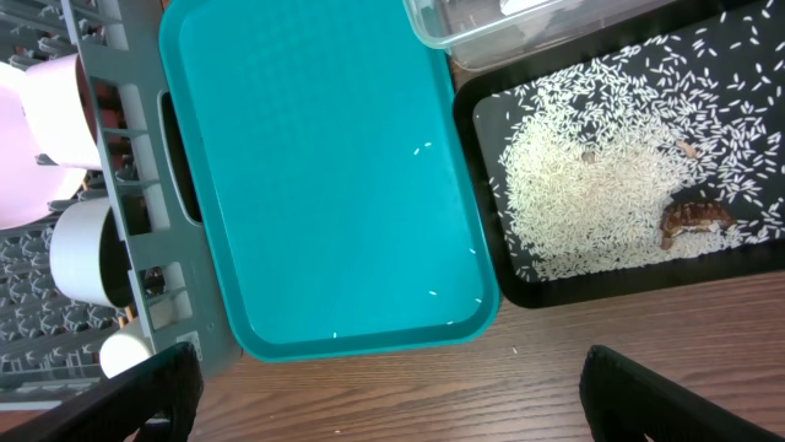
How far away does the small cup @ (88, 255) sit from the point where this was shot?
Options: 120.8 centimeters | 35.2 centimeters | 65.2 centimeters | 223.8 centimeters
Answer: 35.2 centimeters
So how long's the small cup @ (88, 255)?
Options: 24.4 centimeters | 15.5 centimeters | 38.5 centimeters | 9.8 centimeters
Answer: 9.8 centimeters
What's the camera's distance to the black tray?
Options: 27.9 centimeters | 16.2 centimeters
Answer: 27.9 centimeters
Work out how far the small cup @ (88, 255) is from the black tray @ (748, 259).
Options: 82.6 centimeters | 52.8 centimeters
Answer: 52.8 centimeters
